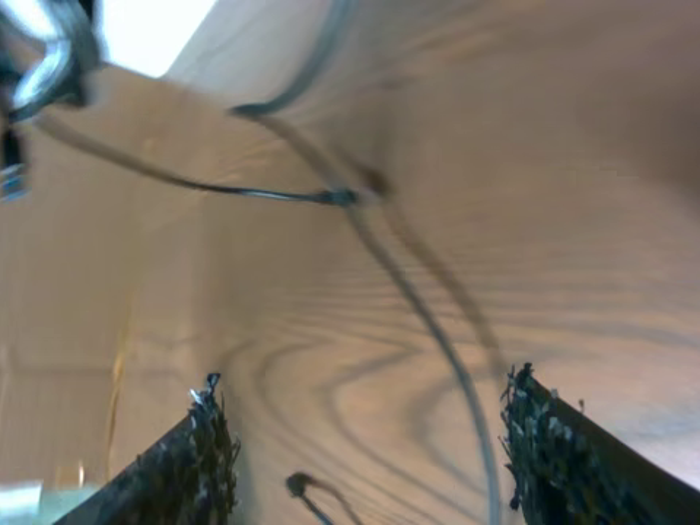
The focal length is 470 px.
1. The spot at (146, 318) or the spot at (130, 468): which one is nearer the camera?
The spot at (130, 468)
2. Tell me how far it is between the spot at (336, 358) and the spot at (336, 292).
49 mm
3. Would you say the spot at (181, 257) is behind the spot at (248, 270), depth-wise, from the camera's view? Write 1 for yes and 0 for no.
1
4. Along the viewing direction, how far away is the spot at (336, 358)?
347 mm
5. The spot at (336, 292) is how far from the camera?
358 mm
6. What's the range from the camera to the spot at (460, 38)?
286 mm
